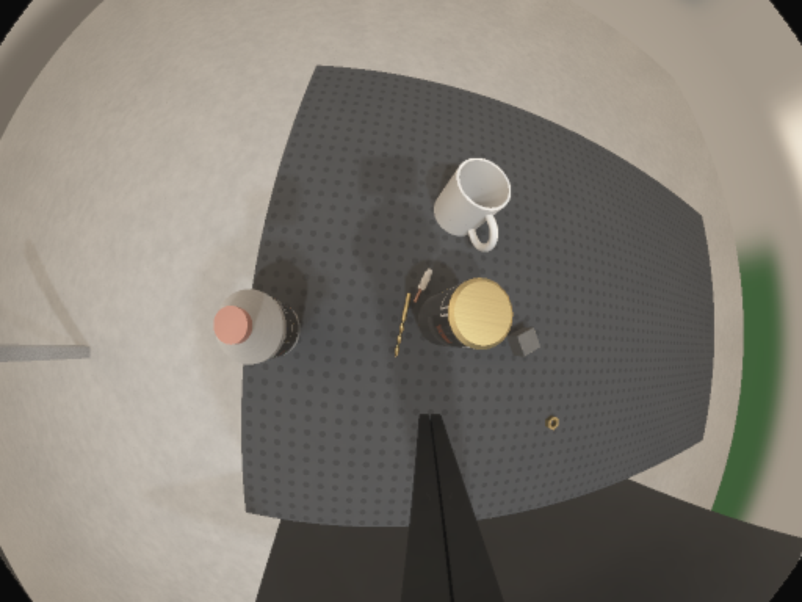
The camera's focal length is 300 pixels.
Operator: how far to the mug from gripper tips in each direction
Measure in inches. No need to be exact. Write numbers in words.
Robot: right: four inches / up: four inches / forward: thirteen inches
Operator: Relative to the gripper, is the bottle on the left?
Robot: yes
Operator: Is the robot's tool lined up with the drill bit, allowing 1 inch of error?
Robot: no
